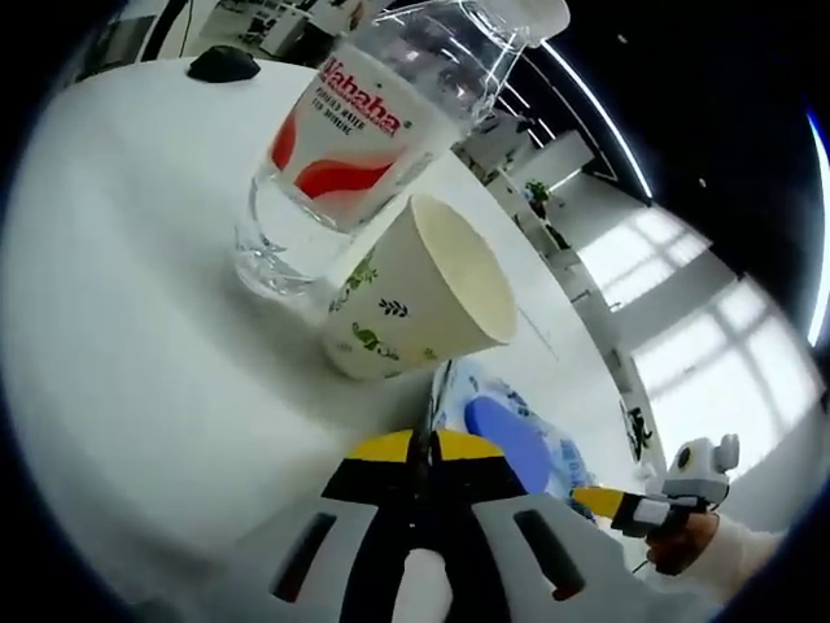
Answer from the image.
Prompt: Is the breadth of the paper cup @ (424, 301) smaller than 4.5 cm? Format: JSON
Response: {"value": false}

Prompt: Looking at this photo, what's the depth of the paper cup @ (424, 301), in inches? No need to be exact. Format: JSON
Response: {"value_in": 4}

